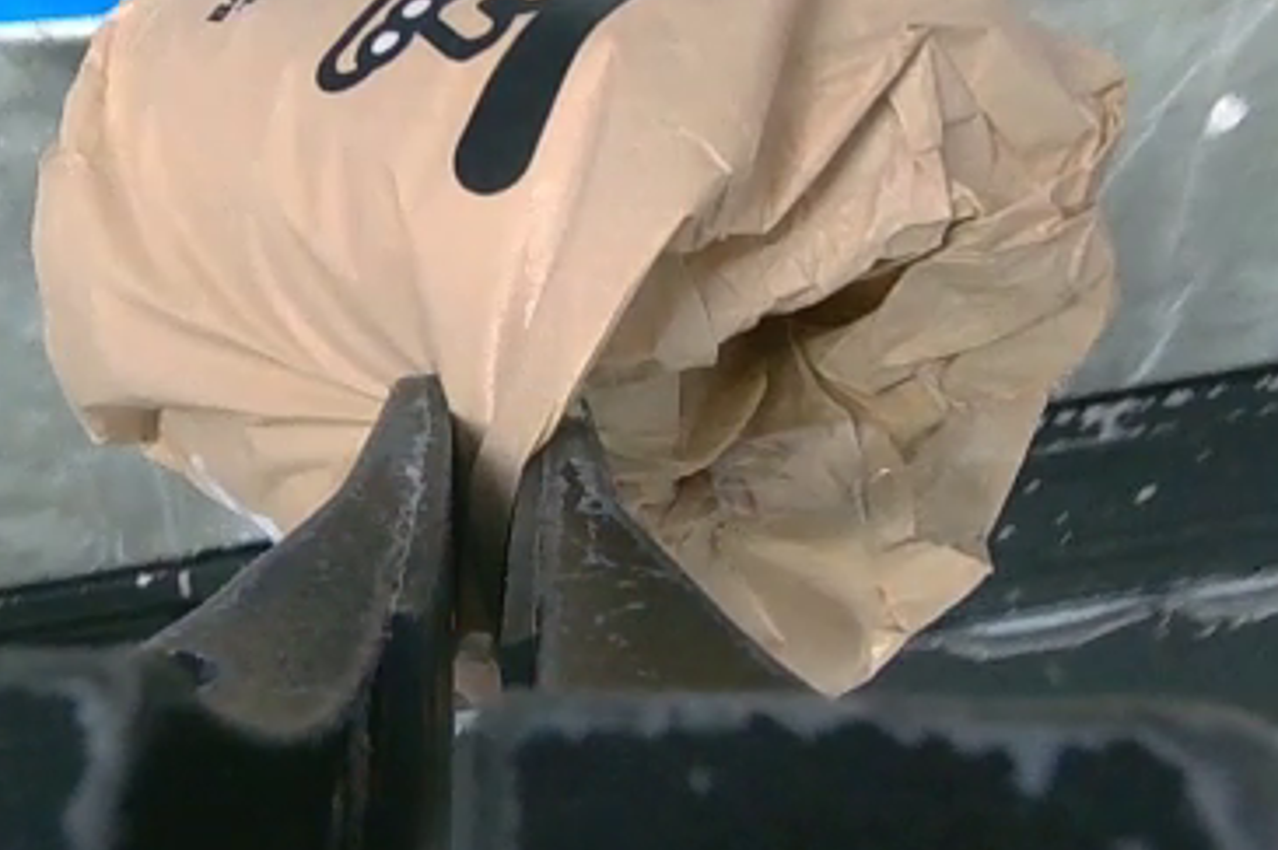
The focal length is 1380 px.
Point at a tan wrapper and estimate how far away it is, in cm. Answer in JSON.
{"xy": [726, 173], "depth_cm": 12.9}
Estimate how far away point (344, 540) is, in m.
0.10
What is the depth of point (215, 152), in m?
0.16
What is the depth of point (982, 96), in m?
0.15
